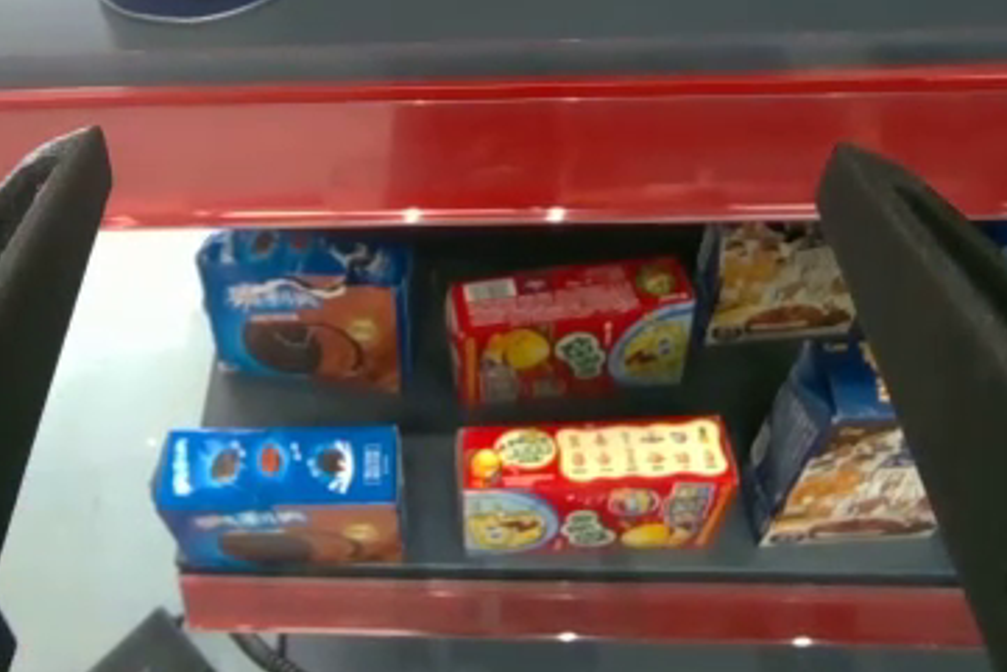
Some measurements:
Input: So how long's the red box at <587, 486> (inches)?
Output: 5.5
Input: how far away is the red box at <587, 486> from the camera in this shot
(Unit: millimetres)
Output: 468
